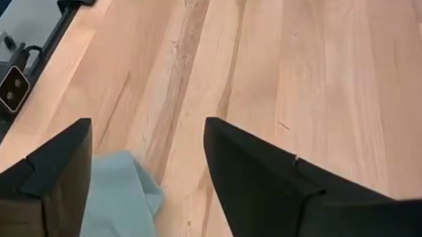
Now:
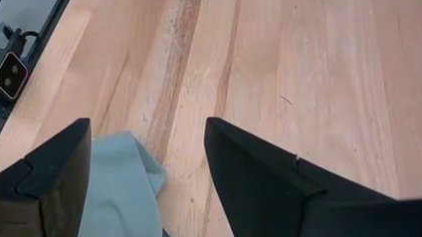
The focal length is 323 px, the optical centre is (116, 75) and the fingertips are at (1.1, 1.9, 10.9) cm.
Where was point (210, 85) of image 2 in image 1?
[209, 107]
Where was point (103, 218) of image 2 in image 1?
out of view
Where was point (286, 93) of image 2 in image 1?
[284, 119]
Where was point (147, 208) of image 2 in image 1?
[144, 230]
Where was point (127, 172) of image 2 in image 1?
[125, 192]
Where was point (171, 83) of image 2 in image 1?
[171, 104]
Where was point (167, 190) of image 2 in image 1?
[164, 212]
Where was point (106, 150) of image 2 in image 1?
[105, 168]
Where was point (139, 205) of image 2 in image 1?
[136, 227]
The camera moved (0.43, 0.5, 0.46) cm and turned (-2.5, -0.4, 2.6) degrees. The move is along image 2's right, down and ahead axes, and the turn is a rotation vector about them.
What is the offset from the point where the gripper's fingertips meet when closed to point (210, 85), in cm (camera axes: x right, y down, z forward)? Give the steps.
Match in image 1: (209, 107)
Lens distortion: small
Corrected for the turn = (209, 107) rotated by (2.5, 0.4, -2.6) degrees = (212, 89)
Shift in y = 89 - 85 = 4 px, too small to triangulate
Depth by eye ≈ 34.4 cm
Right of the camera = (x - centre x) × depth / focal length = (210 - 116) × 34.4 / 323 = 10.0 cm
Down from the camera = (y - centre y) × depth / focal length = (85 - 75) × 34.4 / 323 = 1.1 cm
Offset = (right, down, depth) - fingertips = (10.0, 1.1, 34.4) - (1.1, 1.9, 10.9) = (8.9, -0.8, 23.5) cm
Between the fingers? no
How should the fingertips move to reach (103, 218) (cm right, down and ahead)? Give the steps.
Match in image 1: out of view, so can't triangulate
Depth by eye ≈ 26.3 cm
Right of the camera = (x - centre x) × depth / focal length = (103 - 116) × 26.3 / 323 = -1.1 cm
Down from the camera = (y - centre y) × depth / focal length = (218 - 75) × 26.3 / 323 = 11.6 cm
Offset = (right, down, depth) - fingertips = (-1.1, 11.6, 26.3) - (1.1, 1.9, 10.9) = (-2.2, 9.7, 15.4) cm
Between the fingers? no
